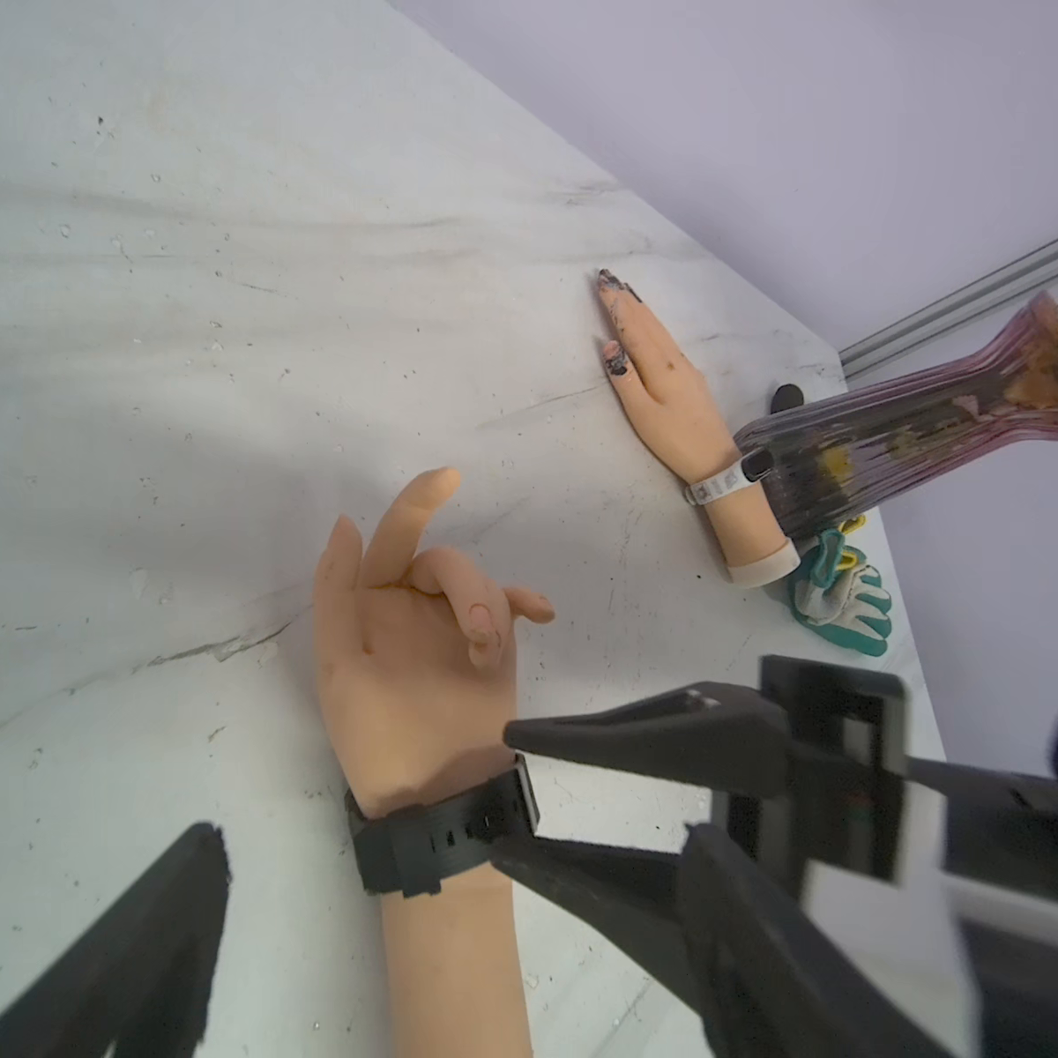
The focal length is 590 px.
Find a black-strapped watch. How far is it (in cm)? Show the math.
Position in the image: (424, 843)
Edges: (354, 849), (536, 811)
Apparent span = sqrt((536 - 354)^2 + (849 - 811)^2) = 186 px
True span: about 6.5 cm
Distance from the camera = focal length * true span / apparent span = 590 * 6.5 / 186 = 20.6 cm
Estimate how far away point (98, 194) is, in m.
0.261
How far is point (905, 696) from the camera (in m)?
0.154
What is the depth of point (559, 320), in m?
0.438
